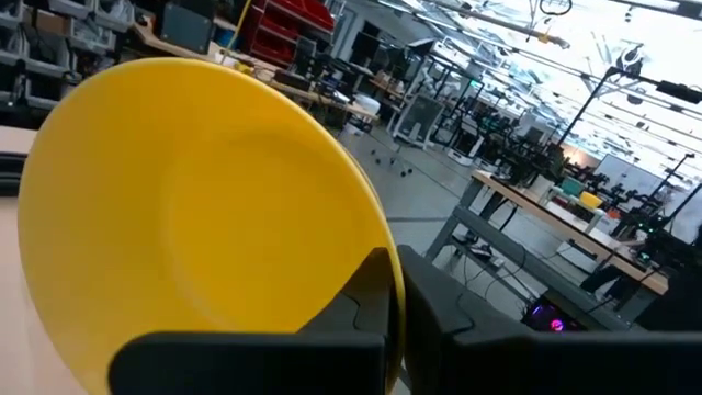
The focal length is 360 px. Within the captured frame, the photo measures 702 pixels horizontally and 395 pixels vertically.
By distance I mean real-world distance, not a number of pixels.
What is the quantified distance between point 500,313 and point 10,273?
447 millimetres

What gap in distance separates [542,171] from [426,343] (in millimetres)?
2791

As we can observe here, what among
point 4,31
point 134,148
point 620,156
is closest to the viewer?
point 134,148

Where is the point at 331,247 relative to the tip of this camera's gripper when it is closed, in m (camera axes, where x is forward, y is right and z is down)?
(0.027, -0.019, 0.000)

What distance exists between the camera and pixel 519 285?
236.7 cm

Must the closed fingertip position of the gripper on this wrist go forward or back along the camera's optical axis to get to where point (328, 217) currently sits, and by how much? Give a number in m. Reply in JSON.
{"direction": "forward", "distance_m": 0.025}

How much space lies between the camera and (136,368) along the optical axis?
0.111 ft

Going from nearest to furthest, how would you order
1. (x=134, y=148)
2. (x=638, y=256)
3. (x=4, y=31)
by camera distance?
(x=134, y=148) → (x=4, y=31) → (x=638, y=256)

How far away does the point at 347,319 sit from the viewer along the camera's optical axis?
0.062 meters

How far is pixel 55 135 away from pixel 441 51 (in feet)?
18.453

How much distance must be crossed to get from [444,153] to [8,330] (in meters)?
5.379

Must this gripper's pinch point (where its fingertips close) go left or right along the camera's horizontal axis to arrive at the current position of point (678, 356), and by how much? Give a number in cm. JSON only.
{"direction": "right", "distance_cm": 2.0}

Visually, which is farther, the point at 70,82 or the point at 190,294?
the point at 70,82

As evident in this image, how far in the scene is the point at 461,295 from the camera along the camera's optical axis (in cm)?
7.1

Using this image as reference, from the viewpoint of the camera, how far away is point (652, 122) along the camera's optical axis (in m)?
3.912

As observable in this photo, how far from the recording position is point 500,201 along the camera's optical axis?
2832mm

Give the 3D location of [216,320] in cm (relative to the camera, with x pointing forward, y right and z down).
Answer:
(14.9, -5.8, 5.1)

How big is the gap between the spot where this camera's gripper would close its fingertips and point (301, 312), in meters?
0.055

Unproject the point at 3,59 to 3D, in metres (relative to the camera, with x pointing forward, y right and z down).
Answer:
(1.542, -1.531, -0.615)

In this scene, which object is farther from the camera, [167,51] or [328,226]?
[167,51]

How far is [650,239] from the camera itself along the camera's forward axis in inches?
83.29

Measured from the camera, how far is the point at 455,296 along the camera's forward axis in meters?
0.070

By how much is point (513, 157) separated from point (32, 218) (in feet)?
9.735

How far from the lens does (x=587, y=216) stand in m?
2.206

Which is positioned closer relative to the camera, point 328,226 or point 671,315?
point 328,226

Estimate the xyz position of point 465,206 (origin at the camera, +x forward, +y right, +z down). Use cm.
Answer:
(254.3, 81.0, 4.9)

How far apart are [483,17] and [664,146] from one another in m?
2.656
